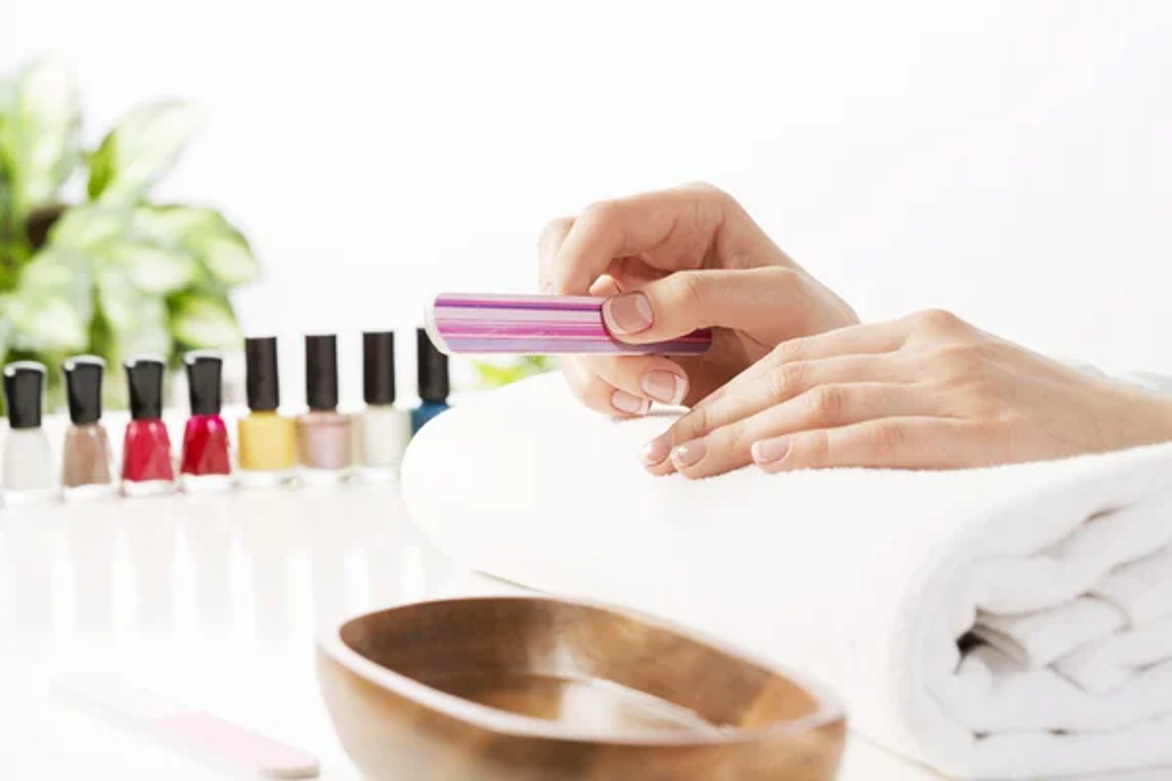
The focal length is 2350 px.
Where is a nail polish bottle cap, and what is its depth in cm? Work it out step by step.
Pixel: (321, 371)
Opposite edges: (321, 336), (321, 409)
Size in the image = 409 - 336 = 73 px
Physical size: about 3.7 cm
Depth = focal length * physical size / size in the image = 2350 * 3.7 / 73 = 119.1 cm
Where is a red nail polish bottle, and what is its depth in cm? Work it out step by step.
Pixel: (147, 432)
Opposite edges: (145, 358), (147, 494)
Size in the image = sqrt((147 - 145)^2 + (494 - 358)^2) = 136 px
Physical size: about 6.9 cm
Depth = focal length * physical size / size in the image = 2350 * 6.9 / 136 = 119.2 cm
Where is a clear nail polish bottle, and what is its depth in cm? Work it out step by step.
Pixel: (379, 412)
Opposite edges: (379, 332), (379, 481)
Size in the image = 481 - 332 = 149 px
Physical size: about 7.8 cm
Depth = focal length * physical size / size in the image = 2350 * 7.8 / 149 = 123.0 cm
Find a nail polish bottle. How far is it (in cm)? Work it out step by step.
Pixel: (264, 420)
Opposite edges: (260, 338), (266, 487)
Size in the image = sqrt((266 - 260)^2 + (487 - 338)^2) = 149 px
Physical size: about 7.6 cm
Depth = focal length * physical size / size in the image = 2350 * 7.6 / 149 = 119.9 cm
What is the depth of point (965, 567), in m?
0.740
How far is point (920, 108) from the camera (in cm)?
161.8
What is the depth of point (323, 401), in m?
1.217
